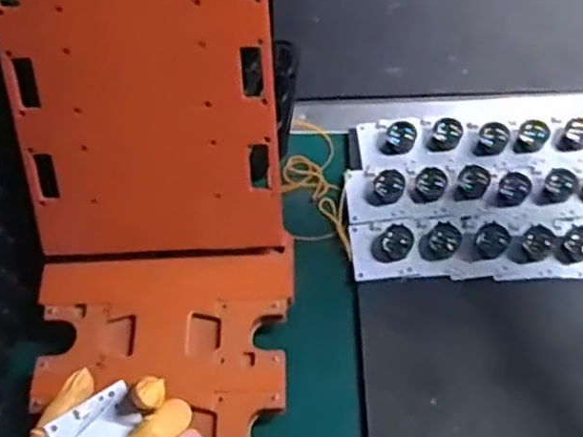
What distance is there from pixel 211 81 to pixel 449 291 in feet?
0.711

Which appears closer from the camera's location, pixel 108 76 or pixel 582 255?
pixel 108 76

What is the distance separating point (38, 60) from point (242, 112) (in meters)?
0.123

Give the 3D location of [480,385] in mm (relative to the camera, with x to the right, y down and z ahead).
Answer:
(123, 109, 456)

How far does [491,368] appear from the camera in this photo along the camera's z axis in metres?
0.460

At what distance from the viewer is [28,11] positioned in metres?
0.403

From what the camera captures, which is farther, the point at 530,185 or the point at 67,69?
the point at 530,185

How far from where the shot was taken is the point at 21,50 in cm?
41.4

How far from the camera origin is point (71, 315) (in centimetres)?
46.4

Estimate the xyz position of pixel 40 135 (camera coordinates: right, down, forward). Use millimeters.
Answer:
(-154, -51, 433)

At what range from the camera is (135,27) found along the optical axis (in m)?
0.399

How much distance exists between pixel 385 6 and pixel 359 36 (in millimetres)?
41

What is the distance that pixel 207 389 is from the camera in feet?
1.430

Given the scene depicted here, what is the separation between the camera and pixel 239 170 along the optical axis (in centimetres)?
44.4

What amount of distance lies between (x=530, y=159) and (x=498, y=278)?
10.1cm

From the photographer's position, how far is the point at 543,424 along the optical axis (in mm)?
442

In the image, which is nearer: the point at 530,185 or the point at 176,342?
the point at 176,342

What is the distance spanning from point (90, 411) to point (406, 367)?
20.2cm

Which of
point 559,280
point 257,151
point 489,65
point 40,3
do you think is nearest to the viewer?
point 40,3

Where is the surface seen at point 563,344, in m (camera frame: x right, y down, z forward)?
(0.182, 0.085, 0.468)

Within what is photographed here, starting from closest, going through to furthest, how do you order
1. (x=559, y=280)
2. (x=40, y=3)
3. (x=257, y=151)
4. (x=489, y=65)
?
(x=40, y=3), (x=257, y=151), (x=559, y=280), (x=489, y=65)

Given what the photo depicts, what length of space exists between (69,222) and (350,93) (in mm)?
243

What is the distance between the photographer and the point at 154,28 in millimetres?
398
